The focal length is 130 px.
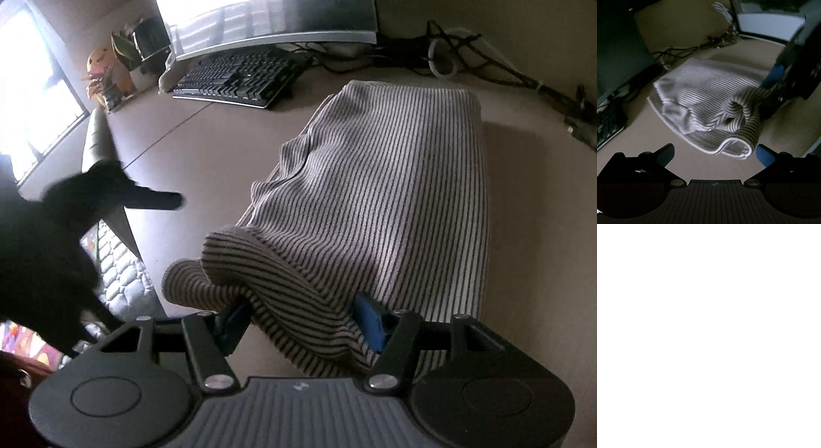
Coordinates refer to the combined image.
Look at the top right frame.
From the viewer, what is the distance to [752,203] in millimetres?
43

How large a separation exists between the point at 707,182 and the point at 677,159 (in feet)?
0.510

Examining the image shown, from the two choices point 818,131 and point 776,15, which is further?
point 776,15

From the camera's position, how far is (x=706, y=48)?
50.4 cm

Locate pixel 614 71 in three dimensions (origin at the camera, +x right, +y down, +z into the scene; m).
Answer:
(-0.270, -0.114, 0.282)

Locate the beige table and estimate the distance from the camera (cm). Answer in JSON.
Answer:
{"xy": [662, 131], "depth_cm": 25.4}

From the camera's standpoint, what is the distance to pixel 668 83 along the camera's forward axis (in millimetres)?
298

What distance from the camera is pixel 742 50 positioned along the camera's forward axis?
410mm

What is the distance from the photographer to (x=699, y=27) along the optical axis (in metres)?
0.473

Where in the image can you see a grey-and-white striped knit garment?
[704,89]

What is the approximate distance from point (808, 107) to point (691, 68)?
271 millimetres

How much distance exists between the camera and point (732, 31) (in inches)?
19.93

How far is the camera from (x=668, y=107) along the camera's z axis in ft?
0.826

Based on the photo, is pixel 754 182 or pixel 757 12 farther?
pixel 757 12

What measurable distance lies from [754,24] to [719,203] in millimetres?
518

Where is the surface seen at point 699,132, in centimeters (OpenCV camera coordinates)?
(-1.5, 3.3, 20.5)

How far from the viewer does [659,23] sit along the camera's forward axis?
0.399 metres

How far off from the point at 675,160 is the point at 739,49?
0.408m

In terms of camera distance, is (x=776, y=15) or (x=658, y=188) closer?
(x=658, y=188)
